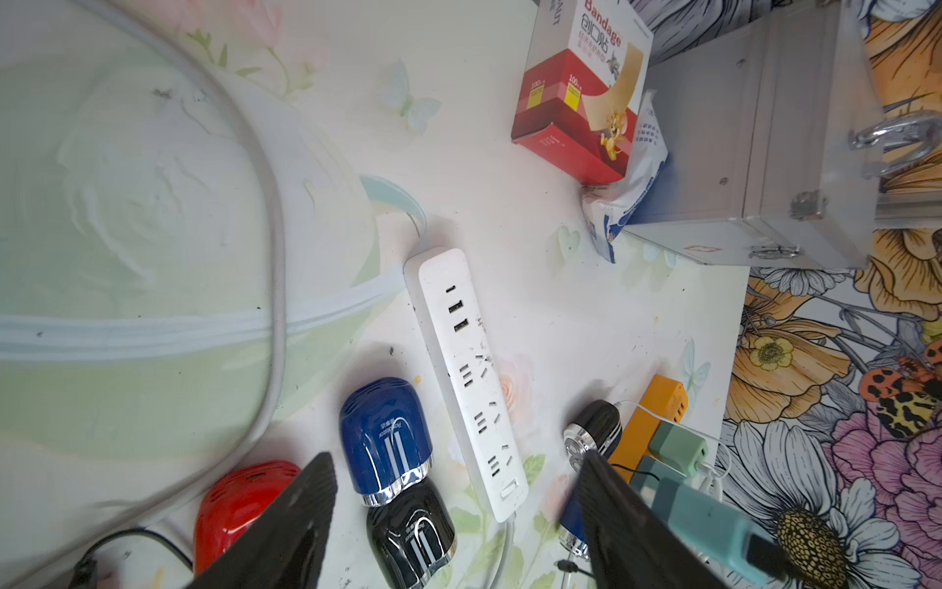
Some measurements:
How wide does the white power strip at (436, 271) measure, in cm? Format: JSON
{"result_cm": 4.5}

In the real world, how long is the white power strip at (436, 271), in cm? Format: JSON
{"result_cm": 22.5}

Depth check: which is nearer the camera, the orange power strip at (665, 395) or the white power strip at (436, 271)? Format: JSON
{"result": "white power strip"}

